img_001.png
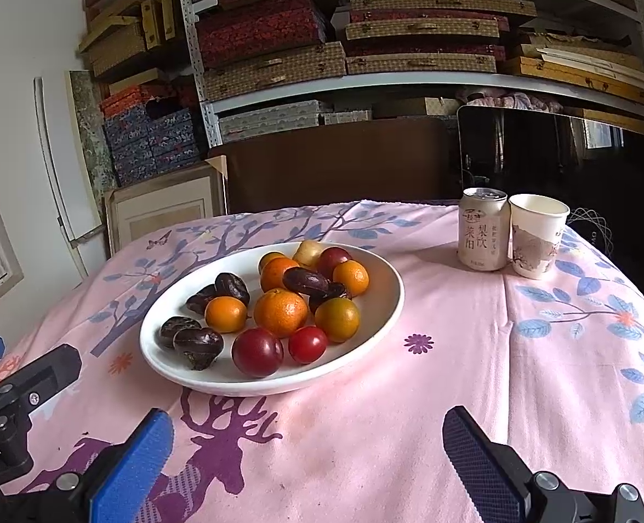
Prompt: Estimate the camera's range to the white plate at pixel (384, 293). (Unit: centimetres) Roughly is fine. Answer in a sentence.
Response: It's about 31 cm away.

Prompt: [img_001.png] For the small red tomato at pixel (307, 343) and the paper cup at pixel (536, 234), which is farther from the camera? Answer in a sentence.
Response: The more distant is the paper cup.

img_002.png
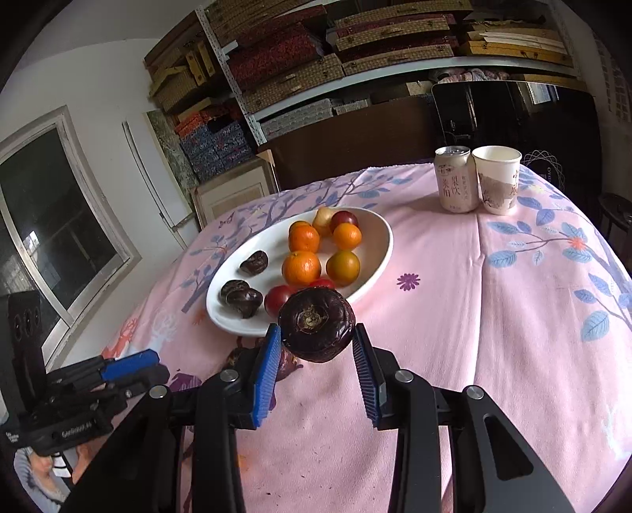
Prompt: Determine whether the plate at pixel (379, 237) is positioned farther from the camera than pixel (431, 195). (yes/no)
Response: no

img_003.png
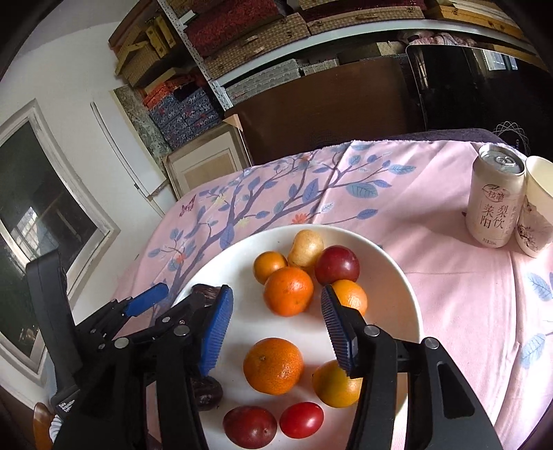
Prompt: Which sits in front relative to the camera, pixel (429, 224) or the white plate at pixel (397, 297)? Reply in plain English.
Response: The white plate at pixel (397, 297), by the look of it.

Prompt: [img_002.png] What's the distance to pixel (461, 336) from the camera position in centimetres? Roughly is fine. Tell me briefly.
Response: Somewhere near 17 cm.

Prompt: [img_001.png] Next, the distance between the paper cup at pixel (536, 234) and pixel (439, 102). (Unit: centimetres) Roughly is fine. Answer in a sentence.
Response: I'd say 100 cm.

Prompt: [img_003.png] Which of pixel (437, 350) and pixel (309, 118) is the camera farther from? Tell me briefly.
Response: Pixel (309, 118), I'd say.

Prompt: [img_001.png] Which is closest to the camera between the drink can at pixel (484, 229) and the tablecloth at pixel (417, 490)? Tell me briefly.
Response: The tablecloth, by the look of it.

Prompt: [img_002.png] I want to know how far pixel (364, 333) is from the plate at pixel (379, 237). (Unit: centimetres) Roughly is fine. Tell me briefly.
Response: Around 20 cm.

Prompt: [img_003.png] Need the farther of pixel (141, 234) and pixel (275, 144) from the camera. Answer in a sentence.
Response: Pixel (141, 234) lies farther out.

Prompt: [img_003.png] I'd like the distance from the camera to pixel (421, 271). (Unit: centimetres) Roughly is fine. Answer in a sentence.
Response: The camera is 17 cm from pixel (421, 271).

